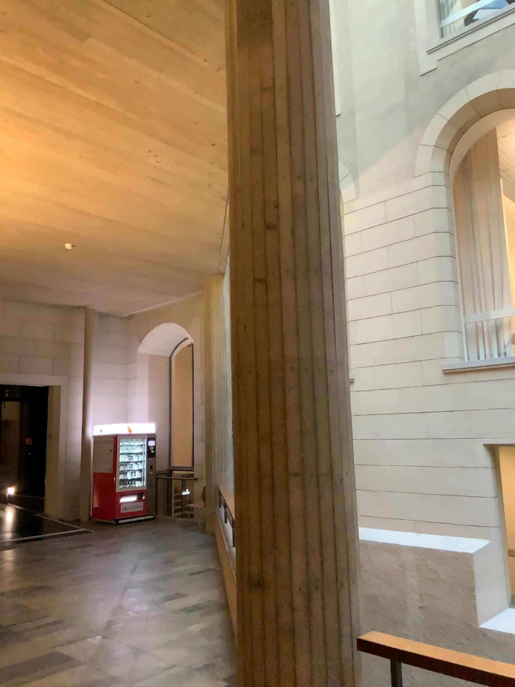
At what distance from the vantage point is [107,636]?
4746mm

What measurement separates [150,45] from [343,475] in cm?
376

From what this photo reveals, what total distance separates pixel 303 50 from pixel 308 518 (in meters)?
2.08

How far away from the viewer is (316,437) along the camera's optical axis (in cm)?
234

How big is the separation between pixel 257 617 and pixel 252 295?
4.34ft

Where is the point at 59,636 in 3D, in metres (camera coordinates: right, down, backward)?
(-1.64, 2.48, -4.73)

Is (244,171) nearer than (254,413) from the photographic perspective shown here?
No

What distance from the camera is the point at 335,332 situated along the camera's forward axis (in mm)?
2488

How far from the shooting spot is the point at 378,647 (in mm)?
2150

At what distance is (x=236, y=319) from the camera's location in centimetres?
255

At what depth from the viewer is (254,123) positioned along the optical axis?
2.65 m

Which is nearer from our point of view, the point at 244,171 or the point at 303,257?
the point at 303,257

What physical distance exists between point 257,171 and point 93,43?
2638mm

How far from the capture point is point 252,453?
239 centimetres

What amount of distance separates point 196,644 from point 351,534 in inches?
115

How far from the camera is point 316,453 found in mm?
2330

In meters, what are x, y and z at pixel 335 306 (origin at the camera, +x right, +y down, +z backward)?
(0.35, -0.13, -2.51)

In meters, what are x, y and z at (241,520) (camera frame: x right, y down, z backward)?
(-0.06, 0.78, -2.40)

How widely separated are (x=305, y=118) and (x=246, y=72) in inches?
16.1

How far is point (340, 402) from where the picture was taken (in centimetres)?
246
